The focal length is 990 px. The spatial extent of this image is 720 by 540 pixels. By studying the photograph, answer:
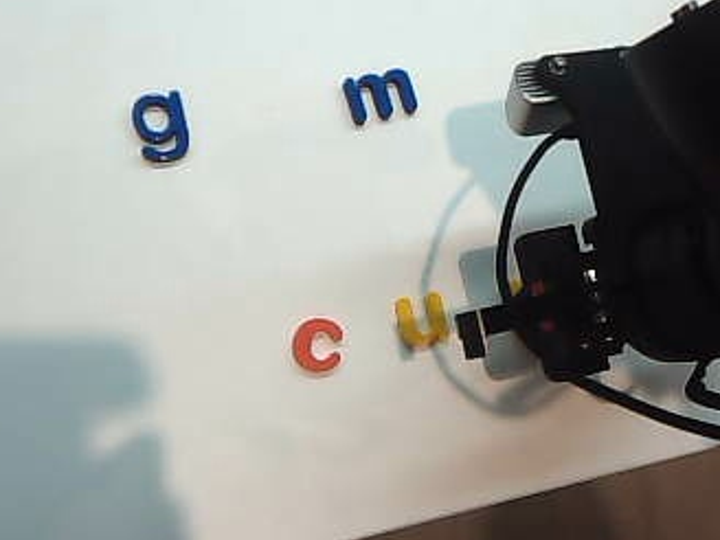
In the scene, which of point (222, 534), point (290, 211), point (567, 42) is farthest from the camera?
point (567, 42)

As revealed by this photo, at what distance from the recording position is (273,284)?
457 mm

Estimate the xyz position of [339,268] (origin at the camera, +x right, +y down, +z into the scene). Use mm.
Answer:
(-10, -1, 465)

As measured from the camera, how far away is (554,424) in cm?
46.9

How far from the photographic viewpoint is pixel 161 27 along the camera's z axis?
1.546 feet

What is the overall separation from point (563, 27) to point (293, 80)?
148mm

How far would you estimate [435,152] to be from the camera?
486 mm

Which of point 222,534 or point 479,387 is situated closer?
point 222,534

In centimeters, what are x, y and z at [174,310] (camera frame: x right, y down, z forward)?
(-8.1, 1.7, 44.7)

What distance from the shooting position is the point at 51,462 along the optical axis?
426mm

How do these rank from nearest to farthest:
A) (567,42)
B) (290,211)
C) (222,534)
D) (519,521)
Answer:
(222,534) → (290,211) → (567,42) → (519,521)

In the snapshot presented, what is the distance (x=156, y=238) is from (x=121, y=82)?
0.075 meters

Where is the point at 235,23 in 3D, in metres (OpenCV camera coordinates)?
(-0.060, -0.119, 0.479)

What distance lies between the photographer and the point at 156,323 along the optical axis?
17.50 inches

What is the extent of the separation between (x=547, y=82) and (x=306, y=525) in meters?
0.214

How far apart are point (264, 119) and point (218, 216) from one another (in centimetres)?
5.2

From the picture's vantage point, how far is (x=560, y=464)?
18.34 inches

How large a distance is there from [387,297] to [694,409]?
162 millimetres

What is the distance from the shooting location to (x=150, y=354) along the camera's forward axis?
0.442m

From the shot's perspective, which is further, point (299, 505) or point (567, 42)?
point (567, 42)

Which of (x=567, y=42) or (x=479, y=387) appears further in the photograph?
(x=567, y=42)

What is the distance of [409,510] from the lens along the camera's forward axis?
0.449 metres

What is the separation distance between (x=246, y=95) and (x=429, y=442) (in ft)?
0.598
